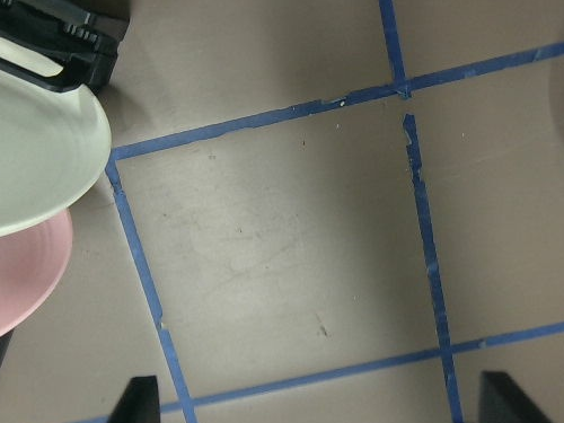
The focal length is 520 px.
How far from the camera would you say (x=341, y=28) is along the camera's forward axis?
15.57 inches

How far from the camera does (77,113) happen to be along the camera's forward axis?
36.5 cm

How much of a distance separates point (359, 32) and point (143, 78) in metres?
0.17

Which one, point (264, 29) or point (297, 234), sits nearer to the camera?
point (264, 29)

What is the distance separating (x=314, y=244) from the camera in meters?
0.45

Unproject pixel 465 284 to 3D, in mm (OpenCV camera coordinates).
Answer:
(160, 64, 461)

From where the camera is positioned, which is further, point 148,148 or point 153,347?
point 153,347

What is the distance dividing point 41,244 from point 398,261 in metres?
0.28

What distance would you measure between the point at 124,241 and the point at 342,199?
18.8 cm

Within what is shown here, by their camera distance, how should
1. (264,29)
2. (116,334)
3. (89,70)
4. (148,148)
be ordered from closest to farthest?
1. (89,70)
2. (264,29)
3. (148,148)
4. (116,334)

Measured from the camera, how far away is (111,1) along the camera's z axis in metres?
0.39

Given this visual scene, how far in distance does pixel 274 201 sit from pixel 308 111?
80 millimetres

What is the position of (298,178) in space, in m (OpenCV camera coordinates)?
(0.013, -0.027, 0.430)

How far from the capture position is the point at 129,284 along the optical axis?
0.46 m

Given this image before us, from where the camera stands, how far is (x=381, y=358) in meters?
0.48

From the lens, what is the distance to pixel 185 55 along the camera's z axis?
1.309 ft

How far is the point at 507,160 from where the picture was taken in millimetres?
429

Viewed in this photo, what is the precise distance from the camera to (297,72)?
1.327 ft

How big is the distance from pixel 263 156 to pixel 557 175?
0.24 metres

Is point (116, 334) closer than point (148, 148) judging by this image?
No

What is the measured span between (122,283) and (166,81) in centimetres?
17.9

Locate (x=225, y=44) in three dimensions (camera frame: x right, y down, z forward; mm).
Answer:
(-44, -128, 397)

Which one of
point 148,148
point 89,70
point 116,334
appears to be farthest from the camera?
point 116,334
